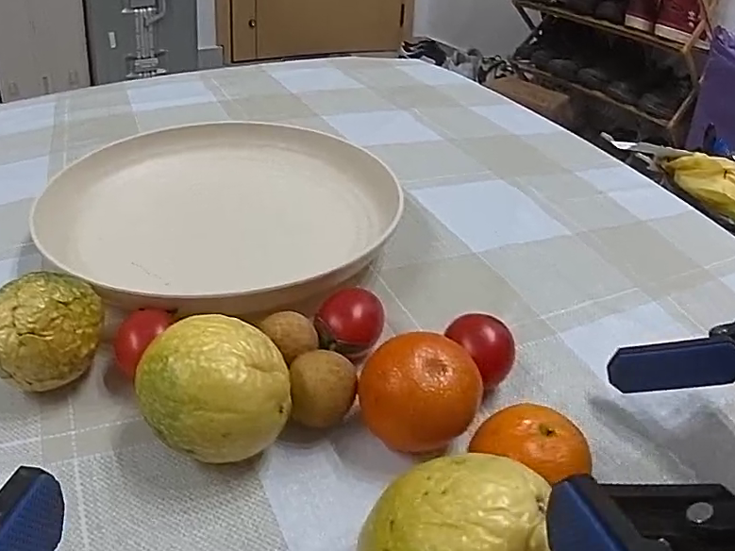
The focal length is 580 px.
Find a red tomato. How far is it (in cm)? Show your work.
Location: (483, 337)
Opposite edges: (464, 315), (508, 374)
Size in the image = sqrt((508 - 464)^2 + (374 - 315)^2) = 74 px
True size: about 3.5 cm
Depth = focal length * true size / size in the image = 580 * 3.5 / 74 = 27.4 cm
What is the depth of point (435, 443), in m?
0.223
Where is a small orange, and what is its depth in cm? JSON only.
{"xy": [530, 435], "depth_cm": 19.1}
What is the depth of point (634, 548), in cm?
7.6
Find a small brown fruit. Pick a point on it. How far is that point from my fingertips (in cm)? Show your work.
Where the fingertips would meet: at (301, 457), depth: about 13.1 cm
Small brown fruit: at (320, 375), depth: about 23.9 cm
Forward = object depth - fingertip depth = 23.9 - 13.1 = 10.8 cm
Right of the fingertips: about 0.8 cm
Down from the fingertips: about -0.6 cm
Distance = sqrt(forward^2 + right^2 + down^2) = sqrt(10.8^2 + 0.8^2 + (-0.6)^2) = 10.8 cm
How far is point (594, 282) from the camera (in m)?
0.343
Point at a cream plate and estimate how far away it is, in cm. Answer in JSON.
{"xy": [215, 217], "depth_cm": 38.7}
